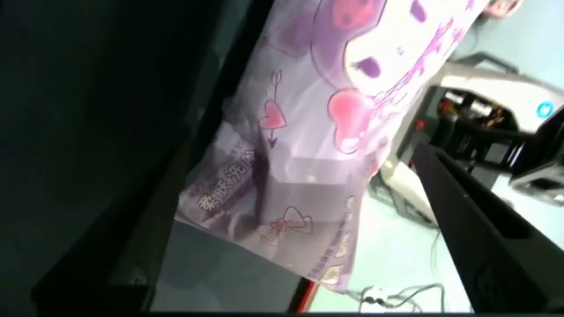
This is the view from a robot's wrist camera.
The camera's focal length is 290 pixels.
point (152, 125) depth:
9.1 inches
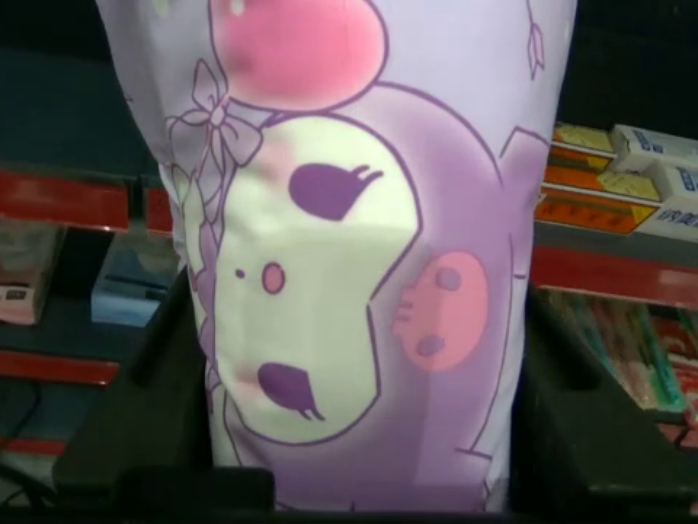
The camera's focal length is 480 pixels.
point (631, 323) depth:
35.5 inches
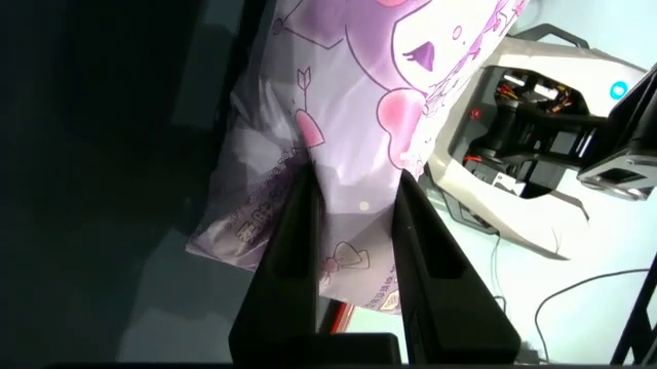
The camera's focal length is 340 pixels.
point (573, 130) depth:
27.8 inches
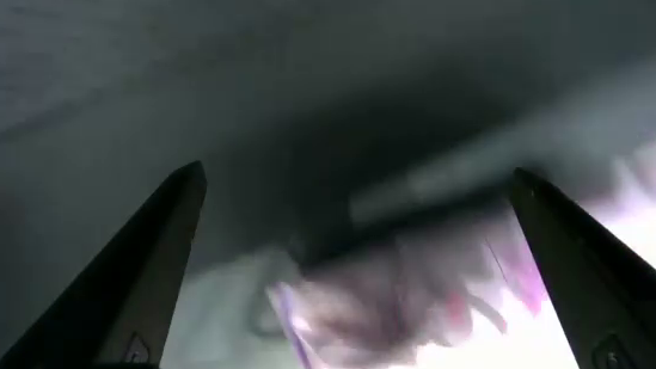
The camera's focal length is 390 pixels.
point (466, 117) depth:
11.8 inches
